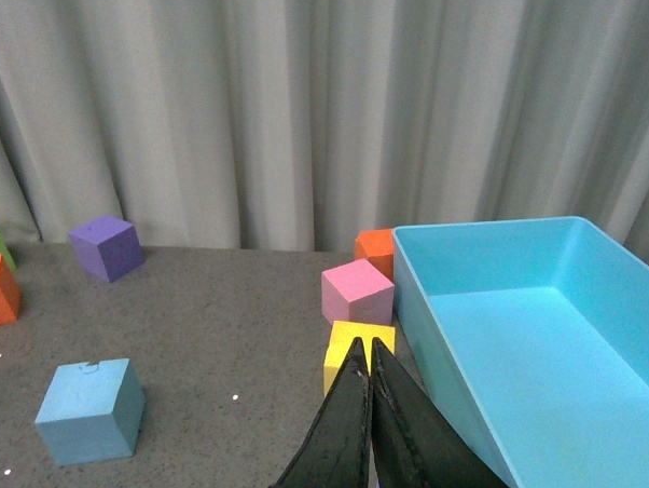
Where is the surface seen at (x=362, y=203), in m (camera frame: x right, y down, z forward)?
(0.055, -0.058, 0.625)

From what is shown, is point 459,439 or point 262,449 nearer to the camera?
point 459,439

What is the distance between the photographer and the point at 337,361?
1.193 feet

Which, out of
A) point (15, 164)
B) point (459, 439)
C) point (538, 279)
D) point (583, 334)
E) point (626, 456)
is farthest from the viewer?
point (15, 164)

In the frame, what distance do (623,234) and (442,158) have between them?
0.914 feet

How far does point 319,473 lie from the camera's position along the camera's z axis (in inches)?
2.39

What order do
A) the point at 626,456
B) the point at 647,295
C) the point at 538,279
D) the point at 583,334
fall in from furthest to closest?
1. the point at 538,279
2. the point at 583,334
3. the point at 647,295
4. the point at 626,456

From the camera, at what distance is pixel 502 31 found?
0.488m

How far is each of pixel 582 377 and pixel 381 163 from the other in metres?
0.340

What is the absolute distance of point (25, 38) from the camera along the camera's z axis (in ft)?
1.546

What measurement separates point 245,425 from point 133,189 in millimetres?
394

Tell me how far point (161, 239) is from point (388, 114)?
0.377 m

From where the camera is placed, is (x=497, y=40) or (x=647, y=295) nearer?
(x=647, y=295)

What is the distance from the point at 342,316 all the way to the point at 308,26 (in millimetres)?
340

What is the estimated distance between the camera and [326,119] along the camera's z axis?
0.590 metres

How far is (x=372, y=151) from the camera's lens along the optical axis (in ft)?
1.892

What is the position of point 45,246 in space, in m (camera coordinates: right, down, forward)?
(-0.418, 0.004, 0.635)

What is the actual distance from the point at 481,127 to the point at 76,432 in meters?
0.540

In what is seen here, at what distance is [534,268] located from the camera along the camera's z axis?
1.770ft

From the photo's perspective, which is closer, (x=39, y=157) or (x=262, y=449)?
(x=262, y=449)

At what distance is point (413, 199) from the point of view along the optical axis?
2.204ft

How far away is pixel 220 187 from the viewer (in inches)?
23.49

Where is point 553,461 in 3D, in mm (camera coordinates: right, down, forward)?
(192, 182, 354)
